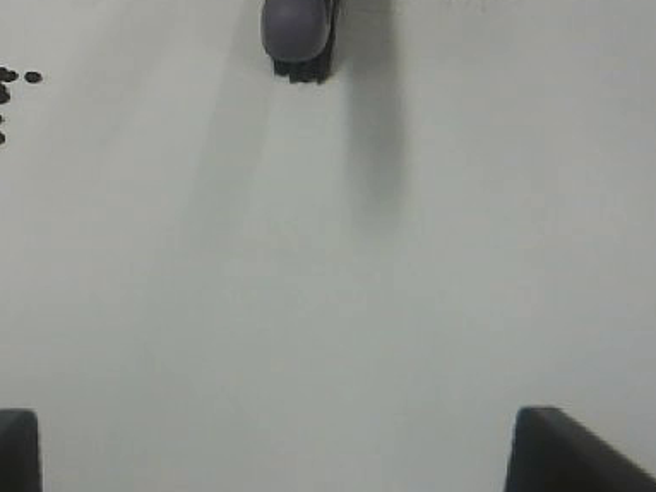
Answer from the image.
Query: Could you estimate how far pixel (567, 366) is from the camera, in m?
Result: 0.393 metres.
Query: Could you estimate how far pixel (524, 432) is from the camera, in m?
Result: 0.115 metres.
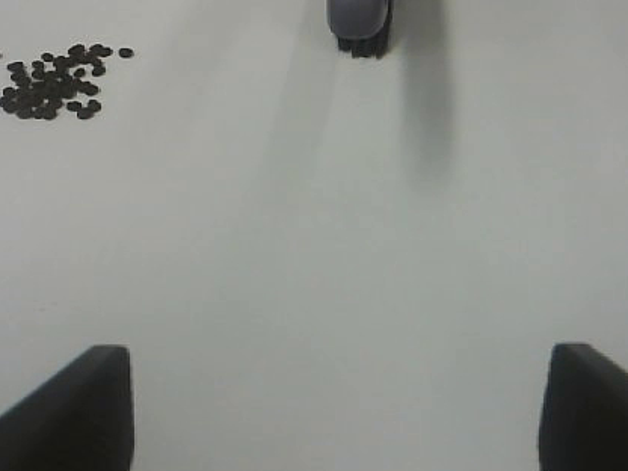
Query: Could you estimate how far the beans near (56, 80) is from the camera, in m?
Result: 0.519 metres.
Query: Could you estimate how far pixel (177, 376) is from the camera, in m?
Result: 0.380 metres.
